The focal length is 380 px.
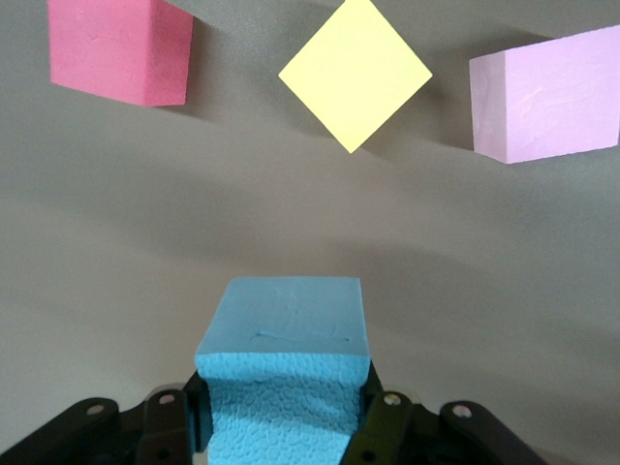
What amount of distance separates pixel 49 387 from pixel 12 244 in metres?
0.160

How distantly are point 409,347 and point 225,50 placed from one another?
282 mm

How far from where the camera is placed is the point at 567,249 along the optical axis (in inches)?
11.47

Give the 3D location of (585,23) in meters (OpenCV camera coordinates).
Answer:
(0.175, -0.137, 0.240)

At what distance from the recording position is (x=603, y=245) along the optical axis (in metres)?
0.288

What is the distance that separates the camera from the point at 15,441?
421 millimetres

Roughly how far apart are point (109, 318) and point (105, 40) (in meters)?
0.246

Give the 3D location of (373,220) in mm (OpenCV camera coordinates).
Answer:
(48, -13, 296)

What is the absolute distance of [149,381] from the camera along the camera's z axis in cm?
37.4

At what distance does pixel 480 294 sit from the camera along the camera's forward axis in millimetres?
311

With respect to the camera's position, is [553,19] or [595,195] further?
[595,195]

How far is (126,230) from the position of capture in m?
0.318

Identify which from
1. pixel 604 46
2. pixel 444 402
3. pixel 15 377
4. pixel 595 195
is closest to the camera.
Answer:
pixel 604 46

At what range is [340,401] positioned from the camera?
0.125m

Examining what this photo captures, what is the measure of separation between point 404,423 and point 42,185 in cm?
34.0

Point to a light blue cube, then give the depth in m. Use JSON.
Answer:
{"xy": [287, 364], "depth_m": 0.122}

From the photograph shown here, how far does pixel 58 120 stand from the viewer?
291 mm

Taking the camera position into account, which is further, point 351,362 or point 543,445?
point 543,445
